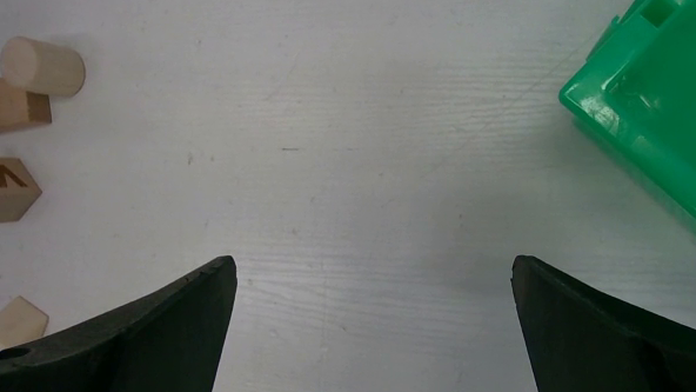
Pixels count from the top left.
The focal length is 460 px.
Which side should I shove the cylinder near (35,66) from, left or right, so it slides out of the frame across the closer side edge? right
If the bright green plastic bin near (660,90) gets towed away from the middle of the image, which side goes first, right or left? right
Which side of the image, right or left, is nearer to the bright green plastic bin near (660,90)? right
